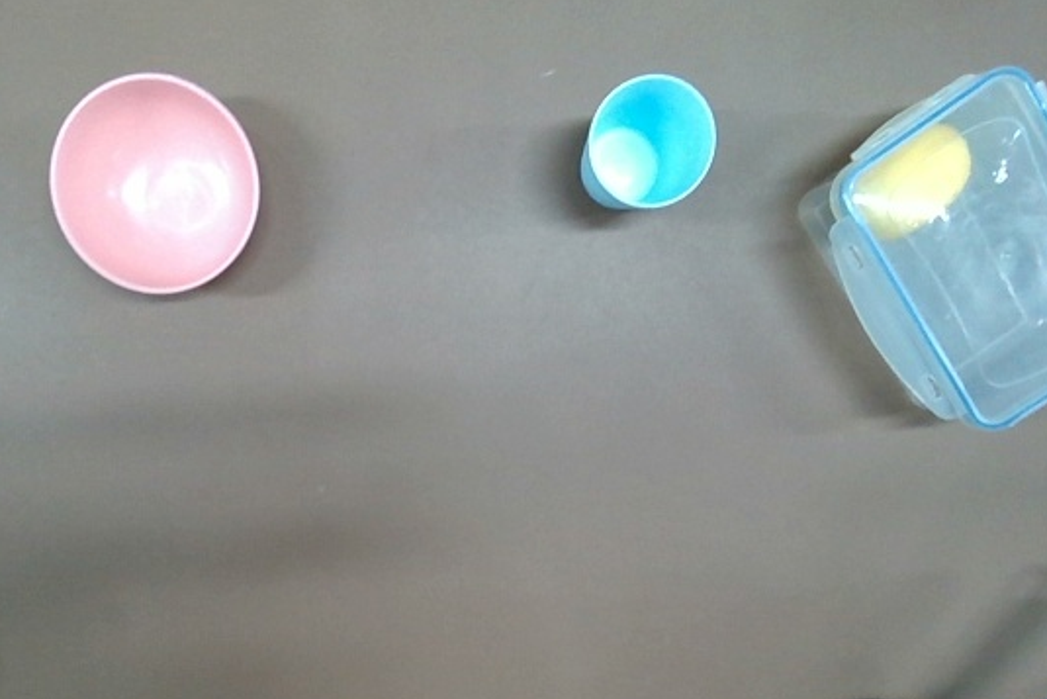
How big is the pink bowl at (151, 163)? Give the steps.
True span ≈ 13.2 cm
Edges: (77, 106), (232, 261)
Span in the image = √((232 − 77)² + (261 − 106)²) = 219 px
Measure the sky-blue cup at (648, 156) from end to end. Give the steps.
True span ≈ 8.3 cm
Edges: (648, 75), (648, 208)
Span in the image = 208 − 75 = 133 px
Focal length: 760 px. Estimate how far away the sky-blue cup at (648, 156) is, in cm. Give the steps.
Distance from the camera = focal length × true span / span in the image = 760 × 8.3 / 133 = 47.4 cm
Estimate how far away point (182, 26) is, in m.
0.511
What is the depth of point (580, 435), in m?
0.565
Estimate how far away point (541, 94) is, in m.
0.519
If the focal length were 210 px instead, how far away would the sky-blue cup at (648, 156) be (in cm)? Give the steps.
Distance from the camera = focal length × true span / span in the image = 210 × 8.3 / 133 = 13.1 cm
